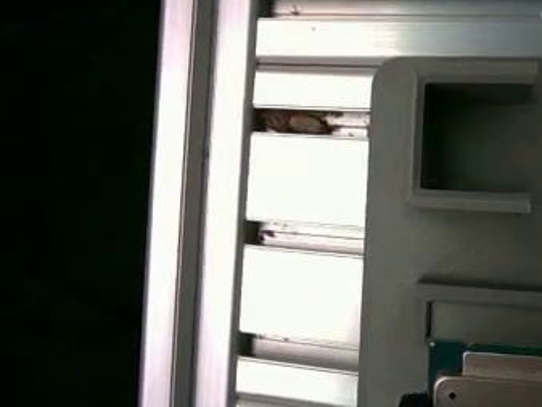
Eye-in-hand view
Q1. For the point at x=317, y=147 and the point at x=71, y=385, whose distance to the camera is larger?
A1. point at x=71, y=385

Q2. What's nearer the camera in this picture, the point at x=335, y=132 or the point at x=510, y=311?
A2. point at x=510, y=311

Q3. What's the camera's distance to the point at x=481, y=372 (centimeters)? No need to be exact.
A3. 16

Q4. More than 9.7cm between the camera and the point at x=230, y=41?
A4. Yes.

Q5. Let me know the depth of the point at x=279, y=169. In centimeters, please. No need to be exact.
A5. 22

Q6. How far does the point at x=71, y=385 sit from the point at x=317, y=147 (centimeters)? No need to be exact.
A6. 105

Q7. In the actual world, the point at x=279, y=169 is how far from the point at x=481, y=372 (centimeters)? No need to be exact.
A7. 10

